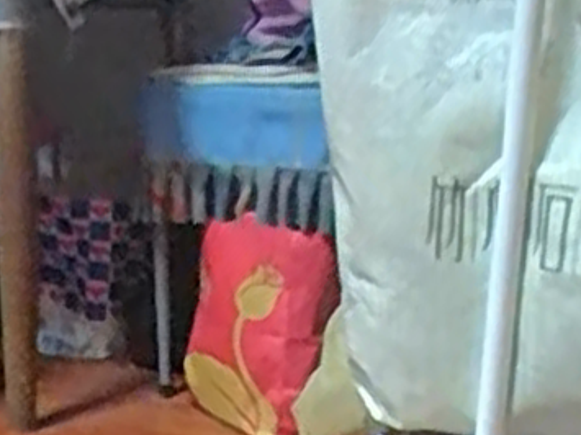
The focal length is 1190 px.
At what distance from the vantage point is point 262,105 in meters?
1.363

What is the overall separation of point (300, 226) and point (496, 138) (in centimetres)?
63.3

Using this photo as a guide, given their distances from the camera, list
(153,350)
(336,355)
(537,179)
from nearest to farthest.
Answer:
(537,179)
(336,355)
(153,350)

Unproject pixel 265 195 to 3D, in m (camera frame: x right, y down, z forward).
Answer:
(-0.028, -0.025, 1.377)

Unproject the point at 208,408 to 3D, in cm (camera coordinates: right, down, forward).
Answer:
(-10.0, 23.3, 144.0)

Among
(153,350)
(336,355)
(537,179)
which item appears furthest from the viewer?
(153,350)

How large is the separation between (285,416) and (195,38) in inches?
21.24

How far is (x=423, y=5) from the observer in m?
0.765

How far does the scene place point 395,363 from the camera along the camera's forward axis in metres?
0.779

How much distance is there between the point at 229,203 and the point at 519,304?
692 millimetres

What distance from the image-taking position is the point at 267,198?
4.496 ft

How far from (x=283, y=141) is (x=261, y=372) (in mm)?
267

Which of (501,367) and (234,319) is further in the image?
(234,319)

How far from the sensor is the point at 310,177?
1338mm

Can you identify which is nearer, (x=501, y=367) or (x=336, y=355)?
(x=501, y=367)

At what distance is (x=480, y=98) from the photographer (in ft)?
2.445

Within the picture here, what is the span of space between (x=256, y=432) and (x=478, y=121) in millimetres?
724

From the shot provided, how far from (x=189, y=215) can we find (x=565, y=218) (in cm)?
77.7

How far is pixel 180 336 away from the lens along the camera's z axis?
1.530 m

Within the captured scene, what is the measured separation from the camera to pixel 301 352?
1.343 meters

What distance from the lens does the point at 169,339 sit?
1545mm

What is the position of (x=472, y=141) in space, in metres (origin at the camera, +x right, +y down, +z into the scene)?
(0.113, -0.047, 0.742)
